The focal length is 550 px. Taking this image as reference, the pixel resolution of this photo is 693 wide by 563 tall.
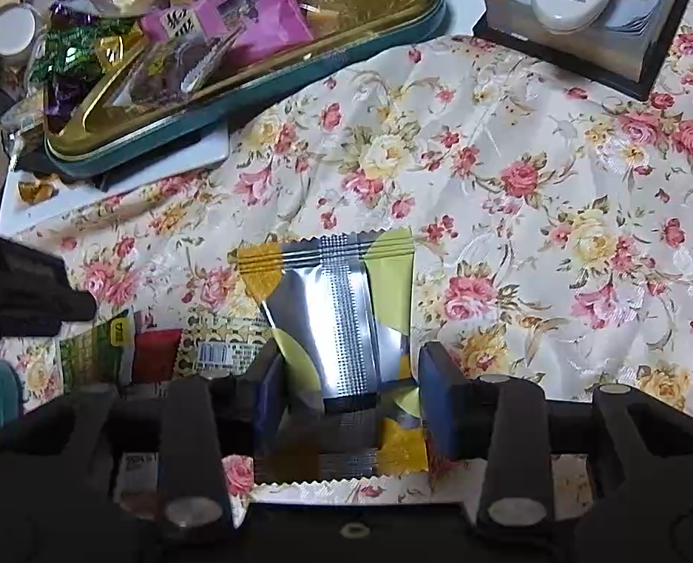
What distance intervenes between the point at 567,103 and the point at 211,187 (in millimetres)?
227

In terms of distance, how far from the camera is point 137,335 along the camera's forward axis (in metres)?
0.32

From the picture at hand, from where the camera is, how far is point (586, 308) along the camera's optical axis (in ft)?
0.83

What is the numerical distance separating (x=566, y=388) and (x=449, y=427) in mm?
166

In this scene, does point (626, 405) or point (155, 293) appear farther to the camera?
point (155, 293)

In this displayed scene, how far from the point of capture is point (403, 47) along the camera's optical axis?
0.32 meters

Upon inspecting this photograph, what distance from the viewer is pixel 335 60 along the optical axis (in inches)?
12.80

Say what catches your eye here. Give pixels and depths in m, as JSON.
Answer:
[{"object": "counter", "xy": [603, 206], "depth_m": 0.268}, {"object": "silver-yellow packet", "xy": [338, 318], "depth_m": 0.135}]

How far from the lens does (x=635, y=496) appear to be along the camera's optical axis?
2.25 inches

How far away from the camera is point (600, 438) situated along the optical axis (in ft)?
0.26

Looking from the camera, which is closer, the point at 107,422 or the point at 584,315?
the point at 107,422

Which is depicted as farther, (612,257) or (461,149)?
(461,149)

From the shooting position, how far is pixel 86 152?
0.33 metres

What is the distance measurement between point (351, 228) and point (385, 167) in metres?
0.04

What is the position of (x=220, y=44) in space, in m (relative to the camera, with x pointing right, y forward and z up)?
(-0.077, 0.302, 0.140)

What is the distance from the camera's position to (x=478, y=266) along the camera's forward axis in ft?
0.92

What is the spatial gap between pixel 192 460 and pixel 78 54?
355mm

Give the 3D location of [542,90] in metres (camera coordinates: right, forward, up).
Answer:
(0.118, 0.302, 0.113)
